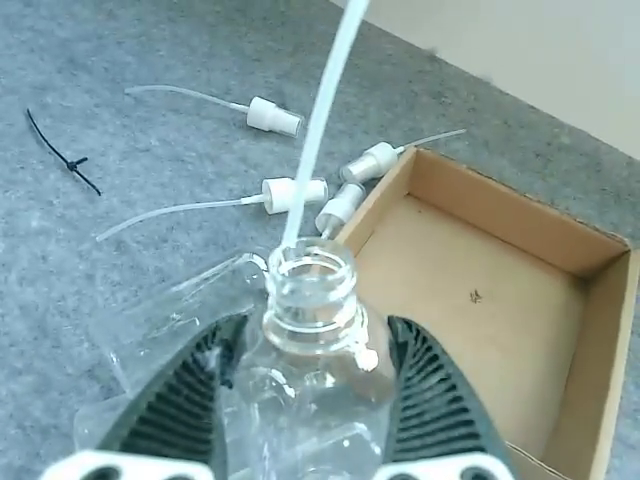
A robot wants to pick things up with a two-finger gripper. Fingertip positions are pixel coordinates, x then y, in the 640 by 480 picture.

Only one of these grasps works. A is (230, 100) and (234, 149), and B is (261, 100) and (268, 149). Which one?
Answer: B

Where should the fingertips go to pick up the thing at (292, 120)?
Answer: [[228, 119], [318, 138]]

